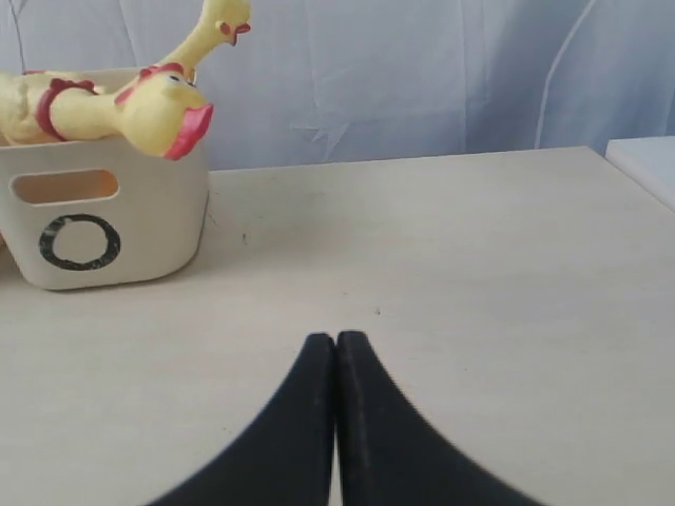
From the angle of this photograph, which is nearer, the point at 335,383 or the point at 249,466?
the point at 249,466

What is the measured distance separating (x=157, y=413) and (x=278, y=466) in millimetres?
315

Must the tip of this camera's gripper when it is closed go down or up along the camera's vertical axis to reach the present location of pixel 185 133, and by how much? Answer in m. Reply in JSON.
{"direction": "up", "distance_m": 0.088}

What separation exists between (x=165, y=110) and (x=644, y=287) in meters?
0.41

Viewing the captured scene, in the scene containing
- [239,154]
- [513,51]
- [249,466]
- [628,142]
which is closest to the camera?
[249,466]

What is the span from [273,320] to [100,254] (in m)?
0.16

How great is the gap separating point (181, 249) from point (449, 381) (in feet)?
0.88

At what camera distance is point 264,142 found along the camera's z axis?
31.91 inches

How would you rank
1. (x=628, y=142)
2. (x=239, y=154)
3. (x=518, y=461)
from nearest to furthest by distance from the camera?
(x=518, y=461)
(x=628, y=142)
(x=239, y=154)

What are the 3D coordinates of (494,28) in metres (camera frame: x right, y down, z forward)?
(0.220, -0.281, 0.729)

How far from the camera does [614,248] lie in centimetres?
49.7

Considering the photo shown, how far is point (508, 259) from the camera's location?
19.15 inches

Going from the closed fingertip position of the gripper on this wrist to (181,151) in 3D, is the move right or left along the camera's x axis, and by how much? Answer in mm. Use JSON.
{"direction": "left", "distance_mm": 90}

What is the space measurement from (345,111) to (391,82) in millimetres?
80

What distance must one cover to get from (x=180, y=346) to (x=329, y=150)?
18.96 inches

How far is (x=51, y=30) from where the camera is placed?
71.8 centimetres

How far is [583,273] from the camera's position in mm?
465

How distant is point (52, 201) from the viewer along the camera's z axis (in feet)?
1.40

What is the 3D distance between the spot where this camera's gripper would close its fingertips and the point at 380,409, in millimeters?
39

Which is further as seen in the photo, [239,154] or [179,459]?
[239,154]

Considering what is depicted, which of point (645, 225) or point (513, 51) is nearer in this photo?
point (645, 225)

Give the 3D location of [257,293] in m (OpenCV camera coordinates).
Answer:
(-0.069, 0.055, 0.457)

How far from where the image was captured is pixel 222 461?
0.229 feet

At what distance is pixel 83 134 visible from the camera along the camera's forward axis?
38.0cm

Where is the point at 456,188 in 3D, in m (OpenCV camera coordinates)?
(0.143, -0.051, 0.618)

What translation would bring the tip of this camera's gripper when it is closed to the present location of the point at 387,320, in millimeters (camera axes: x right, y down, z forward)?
(42, 41, 299)

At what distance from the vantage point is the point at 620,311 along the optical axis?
1.374ft
